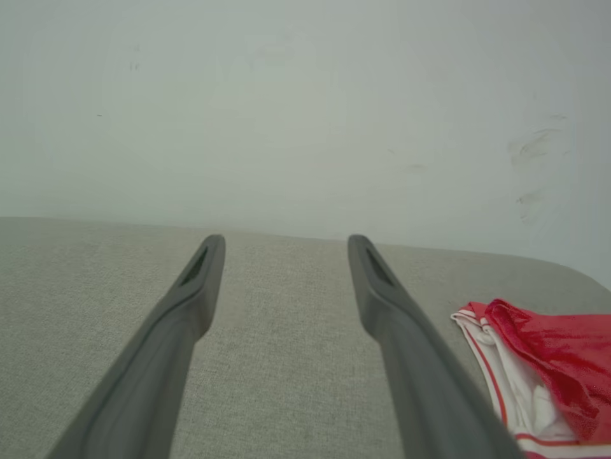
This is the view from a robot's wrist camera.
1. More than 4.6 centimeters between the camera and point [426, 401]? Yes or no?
yes
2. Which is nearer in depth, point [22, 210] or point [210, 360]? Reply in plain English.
Between point [22, 210] and point [210, 360], the lens is nearest to point [210, 360].
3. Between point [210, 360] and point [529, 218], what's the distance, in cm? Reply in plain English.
Going straight from point [210, 360] to point [529, 218] covers 62.3 centimeters.
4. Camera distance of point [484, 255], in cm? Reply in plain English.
The camera sees point [484, 255] at a depth of 46.3 centimeters.
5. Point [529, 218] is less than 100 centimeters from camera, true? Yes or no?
yes
